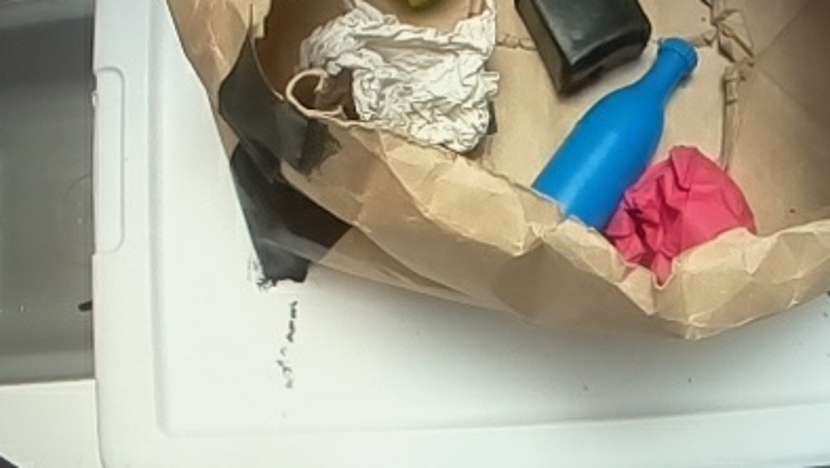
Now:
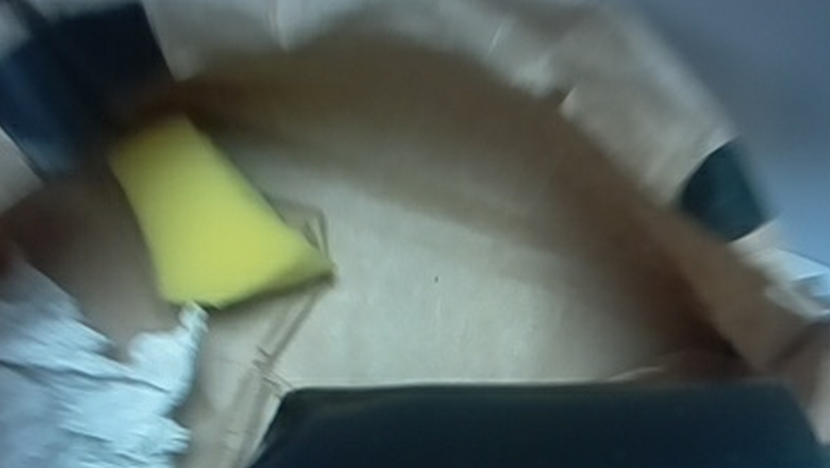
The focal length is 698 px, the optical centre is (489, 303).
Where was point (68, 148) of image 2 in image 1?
out of view
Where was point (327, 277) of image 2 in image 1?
out of view
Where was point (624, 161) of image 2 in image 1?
out of view
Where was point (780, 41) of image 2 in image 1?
out of view
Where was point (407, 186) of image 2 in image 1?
out of view
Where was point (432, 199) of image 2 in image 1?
out of view
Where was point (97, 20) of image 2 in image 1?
out of view
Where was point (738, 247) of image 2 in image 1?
out of view
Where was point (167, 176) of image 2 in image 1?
out of view
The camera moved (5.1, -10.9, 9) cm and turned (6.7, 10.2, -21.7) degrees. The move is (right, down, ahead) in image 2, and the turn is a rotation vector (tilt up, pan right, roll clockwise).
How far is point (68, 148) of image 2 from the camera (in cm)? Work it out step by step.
Match in image 1: out of view, so can't triangulate
Depth ≈ 14.0 cm
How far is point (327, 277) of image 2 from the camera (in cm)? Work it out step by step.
Match in image 1: out of view, so can't triangulate
Depth ≈ 22.9 cm
